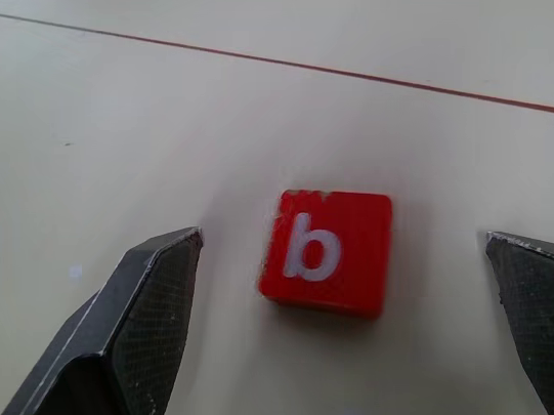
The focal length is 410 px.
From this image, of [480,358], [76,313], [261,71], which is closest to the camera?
[76,313]

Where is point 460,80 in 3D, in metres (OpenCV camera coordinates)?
(0.061, -0.042, 0.134)

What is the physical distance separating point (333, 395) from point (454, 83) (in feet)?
0.34

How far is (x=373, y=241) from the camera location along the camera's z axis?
9.8 cm

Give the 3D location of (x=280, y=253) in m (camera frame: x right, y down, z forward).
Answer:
(0.001, 0.012, 0.101)

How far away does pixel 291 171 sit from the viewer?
0.12 metres

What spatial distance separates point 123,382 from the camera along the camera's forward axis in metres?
0.06

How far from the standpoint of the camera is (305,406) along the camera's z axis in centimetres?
9.0

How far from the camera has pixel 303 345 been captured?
97 mm

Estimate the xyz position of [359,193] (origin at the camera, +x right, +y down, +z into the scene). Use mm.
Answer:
(22, -4, 106)

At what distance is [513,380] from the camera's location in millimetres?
85

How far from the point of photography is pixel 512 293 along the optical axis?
88 millimetres

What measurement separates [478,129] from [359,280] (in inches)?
2.55

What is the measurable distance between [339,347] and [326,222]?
30 millimetres

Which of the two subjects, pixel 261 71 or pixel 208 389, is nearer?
pixel 208 389

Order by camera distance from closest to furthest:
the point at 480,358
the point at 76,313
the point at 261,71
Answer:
the point at 76,313 < the point at 480,358 < the point at 261,71

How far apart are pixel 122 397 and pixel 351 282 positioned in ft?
0.18

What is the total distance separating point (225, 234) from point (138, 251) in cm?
4.1

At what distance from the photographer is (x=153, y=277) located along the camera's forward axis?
0.07 metres

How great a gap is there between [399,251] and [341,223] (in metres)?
0.02

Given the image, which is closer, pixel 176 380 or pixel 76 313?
pixel 76 313

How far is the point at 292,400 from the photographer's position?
0.298 feet
